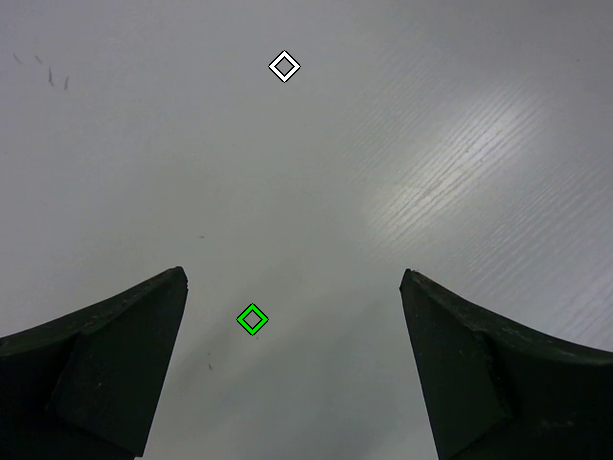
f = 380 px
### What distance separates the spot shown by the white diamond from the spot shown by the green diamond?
Roughly 7.3 inches.

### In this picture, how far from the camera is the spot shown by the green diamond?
Roughly 10.4 inches.

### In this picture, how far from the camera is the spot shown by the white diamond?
Roughly 11.0 inches.

